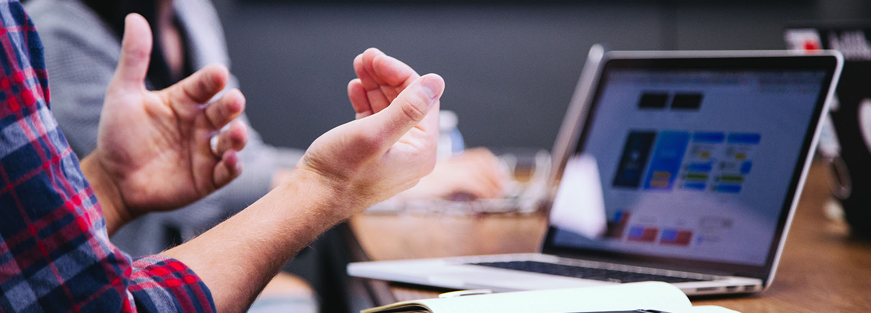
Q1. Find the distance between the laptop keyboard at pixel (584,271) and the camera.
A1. about 0.834 m

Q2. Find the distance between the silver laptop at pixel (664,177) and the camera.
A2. about 0.876 m

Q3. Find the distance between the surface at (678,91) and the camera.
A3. about 0.900 m

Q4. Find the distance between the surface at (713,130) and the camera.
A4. about 0.861 m

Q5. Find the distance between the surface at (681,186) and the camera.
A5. about 0.864 m

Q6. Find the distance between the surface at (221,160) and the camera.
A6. about 0.933 m

